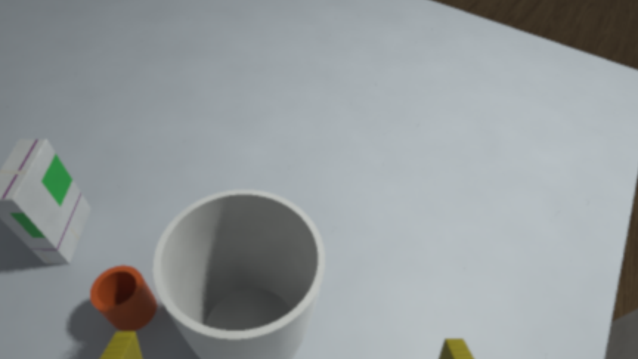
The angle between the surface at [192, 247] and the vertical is 1 deg.
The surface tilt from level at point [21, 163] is 1 deg.
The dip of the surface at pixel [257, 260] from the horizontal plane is 87 deg.
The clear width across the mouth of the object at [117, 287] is 2.5 cm.
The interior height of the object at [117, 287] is 3.3 cm.
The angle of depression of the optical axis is 48 deg.
